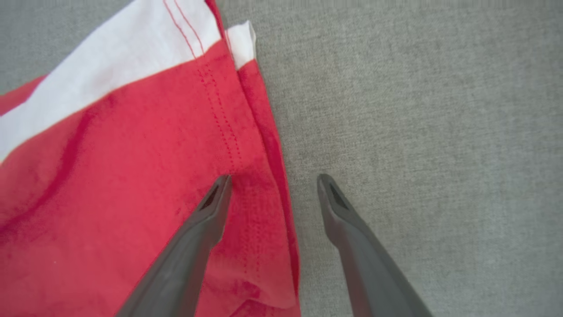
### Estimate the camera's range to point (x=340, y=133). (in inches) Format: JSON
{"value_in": 4.0}

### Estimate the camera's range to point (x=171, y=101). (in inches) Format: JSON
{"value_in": 4.1}

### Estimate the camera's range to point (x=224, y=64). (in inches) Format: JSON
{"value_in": 4.0}

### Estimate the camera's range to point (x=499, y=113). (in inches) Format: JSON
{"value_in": 3.7}

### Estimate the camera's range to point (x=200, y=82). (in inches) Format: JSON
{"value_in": 4.0}

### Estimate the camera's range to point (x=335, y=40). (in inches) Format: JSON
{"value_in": 4.0}

